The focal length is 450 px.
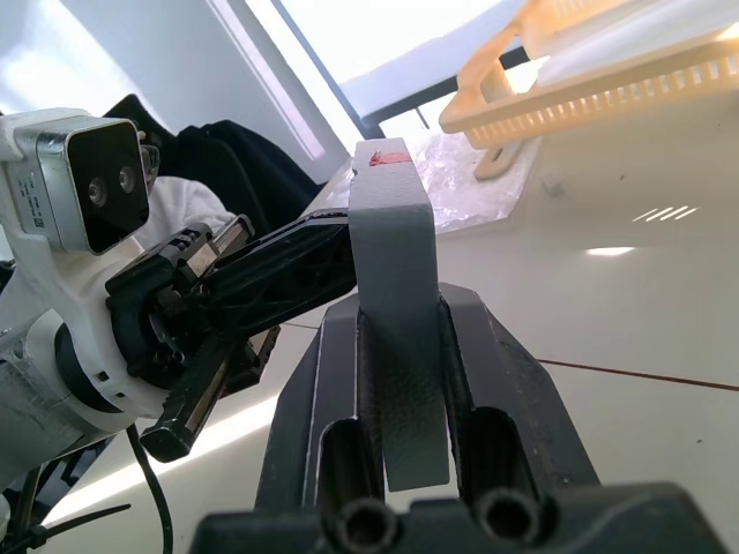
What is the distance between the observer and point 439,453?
0.10 meters

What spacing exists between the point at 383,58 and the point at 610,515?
1.06m

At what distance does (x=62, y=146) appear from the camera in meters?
0.13

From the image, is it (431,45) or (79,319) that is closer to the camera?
(79,319)

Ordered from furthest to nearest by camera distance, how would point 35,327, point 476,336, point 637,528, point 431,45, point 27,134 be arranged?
point 431,45, point 35,327, point 27,134, point 476,336, point 637,528

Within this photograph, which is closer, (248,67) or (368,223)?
(368,223)

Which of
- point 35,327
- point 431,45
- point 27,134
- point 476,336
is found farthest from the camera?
point 431,45

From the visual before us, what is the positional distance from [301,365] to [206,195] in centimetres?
84.8

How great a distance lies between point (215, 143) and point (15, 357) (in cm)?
83.5

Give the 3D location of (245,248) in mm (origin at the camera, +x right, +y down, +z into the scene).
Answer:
(-46, -11, 162)

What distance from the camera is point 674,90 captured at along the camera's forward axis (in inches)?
12.12

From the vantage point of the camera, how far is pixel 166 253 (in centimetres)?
14.8

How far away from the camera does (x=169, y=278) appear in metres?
0.15

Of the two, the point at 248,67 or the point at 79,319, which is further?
the point at 248,67

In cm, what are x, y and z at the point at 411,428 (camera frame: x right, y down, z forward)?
(0.8, 3.1, 9.5)

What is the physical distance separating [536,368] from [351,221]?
0.133 ft

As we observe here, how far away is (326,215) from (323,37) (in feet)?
3.32

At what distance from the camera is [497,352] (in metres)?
0.07

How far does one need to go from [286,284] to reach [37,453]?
0.13m

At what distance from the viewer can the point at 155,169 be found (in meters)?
0.18

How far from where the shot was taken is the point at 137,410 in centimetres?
15.7

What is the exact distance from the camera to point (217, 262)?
0.529 ft

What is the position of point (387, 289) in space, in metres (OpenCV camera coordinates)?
(0.003, 0.002, 0.086)
